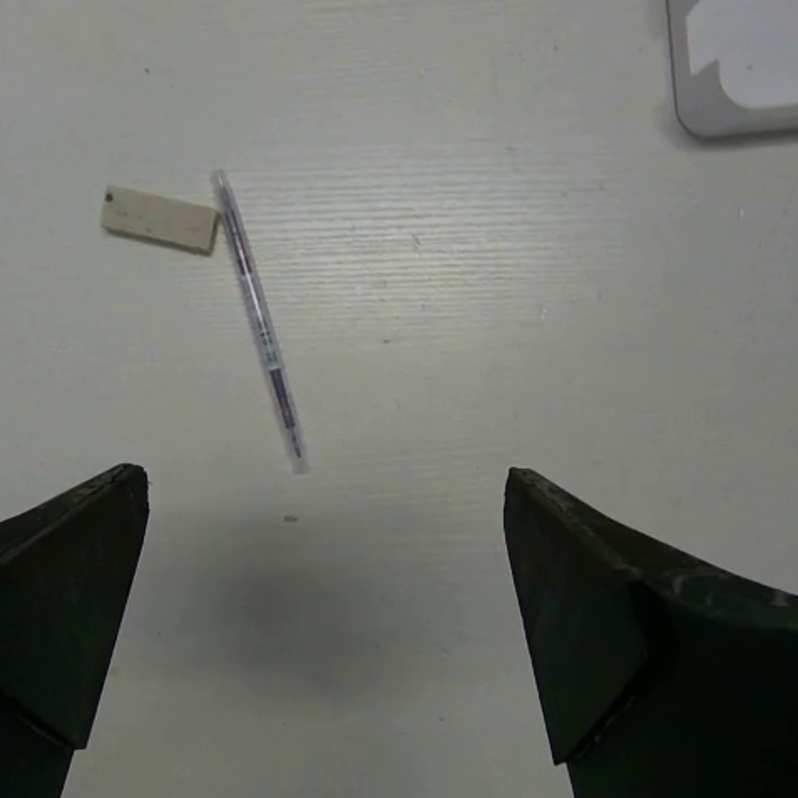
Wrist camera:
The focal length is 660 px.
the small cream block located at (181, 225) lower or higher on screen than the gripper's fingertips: Higher.
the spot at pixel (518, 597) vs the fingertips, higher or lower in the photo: Lower.
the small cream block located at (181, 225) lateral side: Left.
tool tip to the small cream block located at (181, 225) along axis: 18.5 centimetres.
